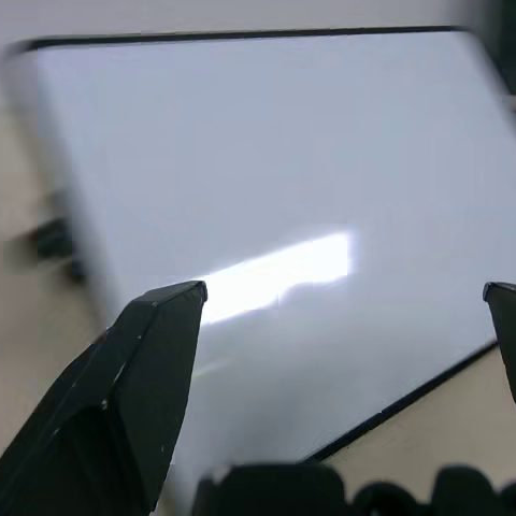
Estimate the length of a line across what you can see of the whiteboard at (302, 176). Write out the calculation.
Real size ≈ 20.0 cm
Endpoints: (246, 34), (393, 402)
Size in pixels = √((393 - 246)² + (402 - 34)²) = 396 px
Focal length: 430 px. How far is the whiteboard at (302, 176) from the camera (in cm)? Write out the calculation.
Distance from the camera = focal length × real size / size in pixels = 430 × 20.0 / 396 = 21.7 cm
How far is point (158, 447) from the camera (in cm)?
7.3
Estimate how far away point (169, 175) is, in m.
0.179
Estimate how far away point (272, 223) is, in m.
0.192
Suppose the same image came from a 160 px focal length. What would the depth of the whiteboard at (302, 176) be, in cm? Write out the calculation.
Distance from the camera = focal length × real size / size in pixels = 160 × 20.0 / 396 = 8.1 cm
